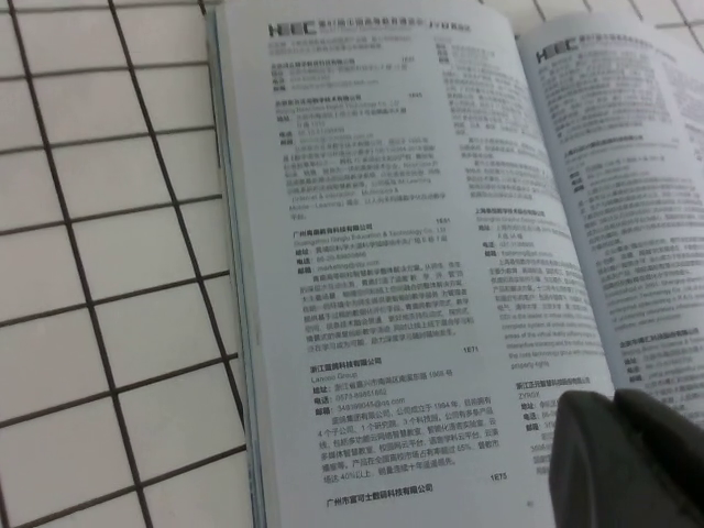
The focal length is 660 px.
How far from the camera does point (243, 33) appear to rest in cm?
38.7

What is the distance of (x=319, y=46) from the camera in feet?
1.280

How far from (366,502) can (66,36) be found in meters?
0.307

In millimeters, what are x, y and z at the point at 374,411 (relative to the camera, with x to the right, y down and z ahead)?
(13, 66, 315)

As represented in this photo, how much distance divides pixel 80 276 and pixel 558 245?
257 mm

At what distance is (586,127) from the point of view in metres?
0.418

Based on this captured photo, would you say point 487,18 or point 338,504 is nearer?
point 338,504

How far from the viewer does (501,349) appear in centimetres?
34.0

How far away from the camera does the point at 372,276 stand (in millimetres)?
339

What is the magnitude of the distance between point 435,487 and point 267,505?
0.251 feet

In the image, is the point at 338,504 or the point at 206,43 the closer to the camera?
the point at 338,504

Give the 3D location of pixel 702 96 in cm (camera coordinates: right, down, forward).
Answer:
(24.4, -12.2, 46.1)

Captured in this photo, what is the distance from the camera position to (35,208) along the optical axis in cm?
33.9

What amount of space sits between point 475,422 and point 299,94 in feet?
0.661

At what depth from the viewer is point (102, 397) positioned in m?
0.311

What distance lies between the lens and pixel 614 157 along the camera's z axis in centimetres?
40.8

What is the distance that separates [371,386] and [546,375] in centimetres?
9.3

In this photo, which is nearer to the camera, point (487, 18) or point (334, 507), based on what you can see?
point (334, 507)

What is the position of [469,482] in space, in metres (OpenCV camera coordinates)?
(0.056, 0.098, 0.311)

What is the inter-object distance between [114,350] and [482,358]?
0.181 meters

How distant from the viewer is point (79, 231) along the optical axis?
13.41 inches
